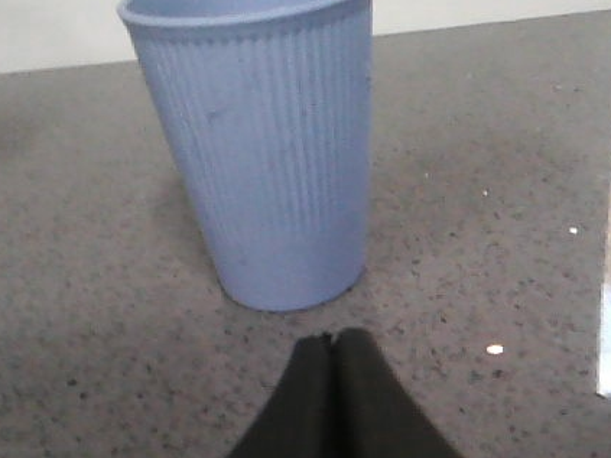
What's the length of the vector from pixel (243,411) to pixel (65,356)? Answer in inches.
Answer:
about 2.9 in
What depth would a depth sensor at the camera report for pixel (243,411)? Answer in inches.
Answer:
about 8.5 in
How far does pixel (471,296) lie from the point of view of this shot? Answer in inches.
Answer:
about 9.8 in
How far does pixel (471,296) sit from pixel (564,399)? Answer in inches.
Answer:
about 2.2 in
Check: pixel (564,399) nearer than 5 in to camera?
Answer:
no
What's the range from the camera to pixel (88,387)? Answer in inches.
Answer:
about 9.1 in
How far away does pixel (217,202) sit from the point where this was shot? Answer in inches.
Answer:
about 9.1 in
